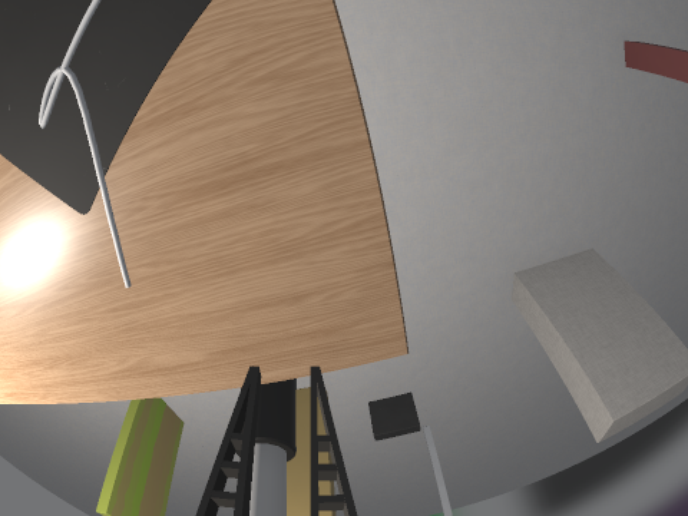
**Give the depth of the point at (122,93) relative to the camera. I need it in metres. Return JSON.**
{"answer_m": 0.207}

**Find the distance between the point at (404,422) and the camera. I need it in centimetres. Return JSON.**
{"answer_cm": 165.0}

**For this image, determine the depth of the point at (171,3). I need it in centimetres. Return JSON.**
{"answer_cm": 17.9}

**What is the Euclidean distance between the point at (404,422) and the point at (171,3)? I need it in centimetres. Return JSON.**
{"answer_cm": 182.8}

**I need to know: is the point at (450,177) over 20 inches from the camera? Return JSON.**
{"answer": true}

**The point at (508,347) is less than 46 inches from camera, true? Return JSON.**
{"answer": false}

